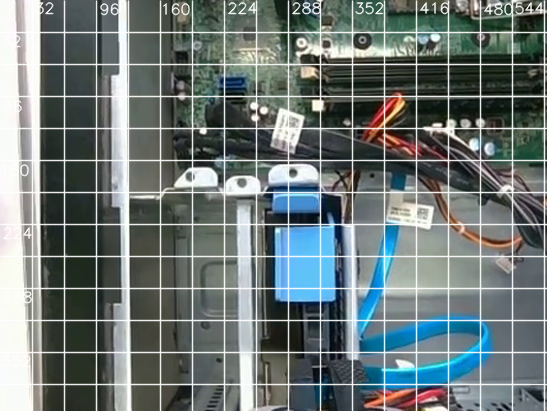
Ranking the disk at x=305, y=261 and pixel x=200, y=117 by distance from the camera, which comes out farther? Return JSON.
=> {"answer": "pixel x=200, y=117"}
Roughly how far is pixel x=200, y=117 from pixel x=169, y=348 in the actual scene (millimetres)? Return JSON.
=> {"answer_mm": 142}
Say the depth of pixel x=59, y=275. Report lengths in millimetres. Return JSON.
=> {"answer_mm": 164}
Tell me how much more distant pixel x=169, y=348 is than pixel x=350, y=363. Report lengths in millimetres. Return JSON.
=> {"answer_mm": 149}
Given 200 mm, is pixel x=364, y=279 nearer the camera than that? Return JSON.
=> {"answer": false}
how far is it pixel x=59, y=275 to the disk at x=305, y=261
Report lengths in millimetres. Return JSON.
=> {"answer_mm": 81}
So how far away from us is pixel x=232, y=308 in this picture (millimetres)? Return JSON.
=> {"answer_mm": 332}
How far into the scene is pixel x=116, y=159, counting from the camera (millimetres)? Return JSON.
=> {"answer_mm": 170}
